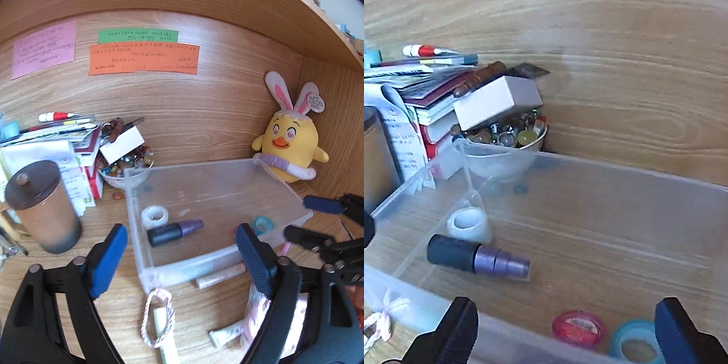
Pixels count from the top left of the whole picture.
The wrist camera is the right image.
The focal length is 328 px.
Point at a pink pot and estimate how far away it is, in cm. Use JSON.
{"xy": [580, 330], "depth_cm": 20.8}
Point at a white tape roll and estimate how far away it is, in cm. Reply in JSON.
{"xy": [468, 224], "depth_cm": 28.5}
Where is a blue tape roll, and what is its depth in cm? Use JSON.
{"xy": [637, 345], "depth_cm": 20.2}
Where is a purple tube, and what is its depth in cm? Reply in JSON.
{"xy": [478, 260], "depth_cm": 24.6}
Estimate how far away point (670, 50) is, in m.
0.282
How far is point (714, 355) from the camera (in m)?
0.077
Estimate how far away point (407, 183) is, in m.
0.240
